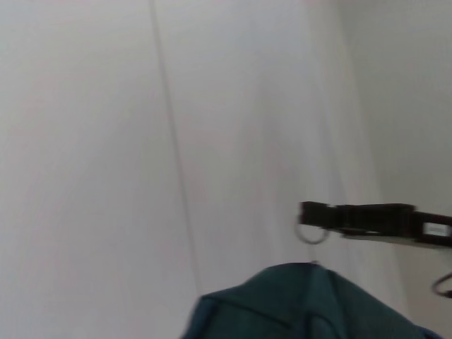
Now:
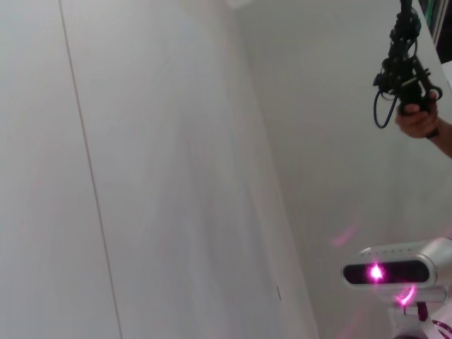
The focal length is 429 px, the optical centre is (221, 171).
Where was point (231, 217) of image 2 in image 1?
[317, 172]
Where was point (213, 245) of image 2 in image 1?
[296, 196]
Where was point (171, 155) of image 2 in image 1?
[258, 106]
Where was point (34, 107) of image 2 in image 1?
[132, 56]
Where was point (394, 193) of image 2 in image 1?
out of view
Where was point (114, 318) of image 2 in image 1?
[195, 244]
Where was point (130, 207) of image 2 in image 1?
[214, 151]
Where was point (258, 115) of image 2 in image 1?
[359, 72]
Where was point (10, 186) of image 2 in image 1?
[111, 122]
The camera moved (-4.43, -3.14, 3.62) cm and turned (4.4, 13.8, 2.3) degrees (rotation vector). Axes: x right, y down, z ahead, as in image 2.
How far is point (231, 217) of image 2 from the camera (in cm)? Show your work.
In image 1: (317, 172)
Lens distortion: small
Corrected for the turn = (317, 172) rotated by (-4.4, -13.8, -2.3) degrees = (213, 203)
Shift in x = 213 - 231 = -18 px
Pixels from centre = 213 - 221 = -8 px
Depth = (focal length · move right - pixels from centre · move ahead) / shift = (429 · (-4.43) - (-8) · 3.62) / (-18) = (-1900.47 - (-28.96)) / (-18) = -1871.51 / (-18) = 104.0 cm
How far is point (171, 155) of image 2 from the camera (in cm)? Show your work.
In image 1: (258, 106)
Lens distortion: small
Corrected for the turn = (258, 106) rotated by (-4.4, -13.8, -2.3) degrees = (152, 140)
Shift in x = 152 - 171 = -19 px
Pixels from centre = 152 - 221 = -69 px
Depth = (focal length · move right - pixels from centre · move ahead) / shift = (429 · (-4.43) - (-69) · 3.62) / (-19) = (-1900.47 - (-249.78)) / (-19) = -1650.69 / (-19) = 86.9 cm
